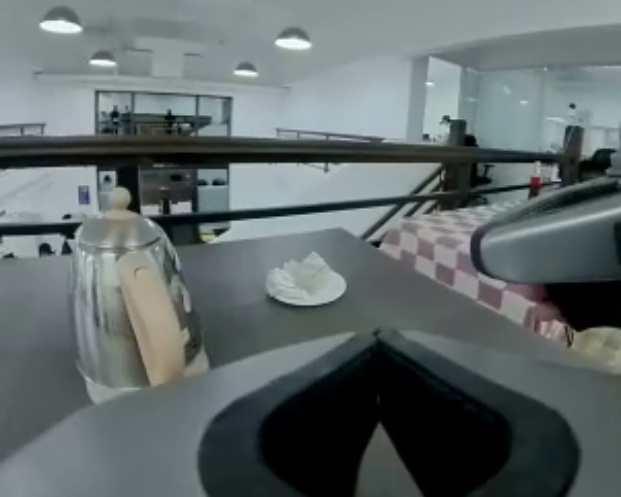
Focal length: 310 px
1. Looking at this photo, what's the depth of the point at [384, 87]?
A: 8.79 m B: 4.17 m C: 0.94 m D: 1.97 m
B
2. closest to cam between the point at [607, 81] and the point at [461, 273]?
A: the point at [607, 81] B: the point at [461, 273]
B
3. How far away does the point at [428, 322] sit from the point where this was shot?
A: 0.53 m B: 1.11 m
A
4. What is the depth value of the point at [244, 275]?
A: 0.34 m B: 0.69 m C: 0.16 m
B
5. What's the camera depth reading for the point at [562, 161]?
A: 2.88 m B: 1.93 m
B
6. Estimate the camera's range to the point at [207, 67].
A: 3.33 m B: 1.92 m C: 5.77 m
C
